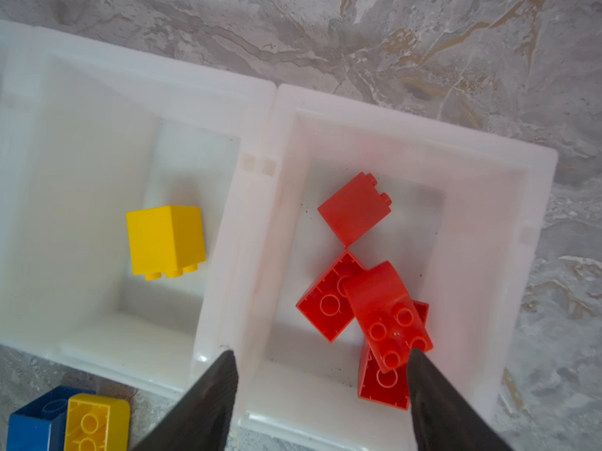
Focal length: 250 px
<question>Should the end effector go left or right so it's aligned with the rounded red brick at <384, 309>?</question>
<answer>right</answer>
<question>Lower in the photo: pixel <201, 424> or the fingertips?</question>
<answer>pixel <201, 424></answer>
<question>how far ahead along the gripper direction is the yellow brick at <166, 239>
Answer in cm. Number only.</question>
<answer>7.4</answer>
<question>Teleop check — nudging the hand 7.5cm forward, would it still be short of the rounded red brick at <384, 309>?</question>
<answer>no</answer>
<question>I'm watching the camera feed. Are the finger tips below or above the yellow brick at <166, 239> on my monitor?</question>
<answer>below</answer>
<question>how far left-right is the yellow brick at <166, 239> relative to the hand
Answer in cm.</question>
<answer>left: 9.7</answer>
